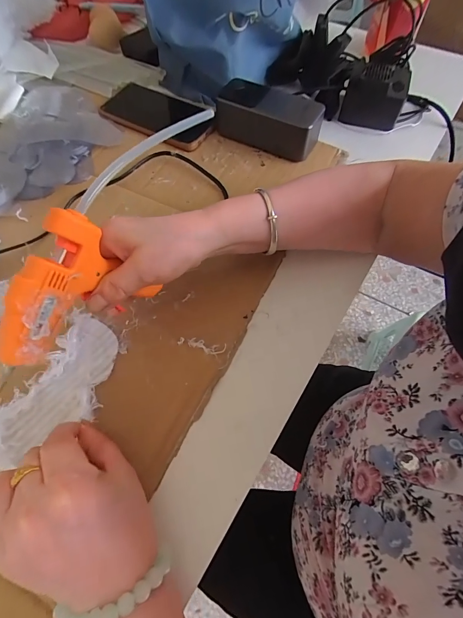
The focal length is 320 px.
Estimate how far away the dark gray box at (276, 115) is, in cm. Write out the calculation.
Endpoints: (215, 101), (318, 135)
Real size ≈ 13.9 cm
Size in the image = sqrt((318 - 215)^2 + (135 - 101)^2) = 108 px
Depth = focal length * real size / size in the image = 320 * 13.9 / 108 = 41.2 cm
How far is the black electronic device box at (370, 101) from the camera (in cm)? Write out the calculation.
Endpoints: (382, 63), (367, 128)
Real size ≈ 9.0 cm
Size in the image = sqrt((382 - 367)^2 + (128 - 63)^2) = 67 px
Depth = focal length * real size / size in the image = 320 * 9.0 / 67 = 43.0 cm
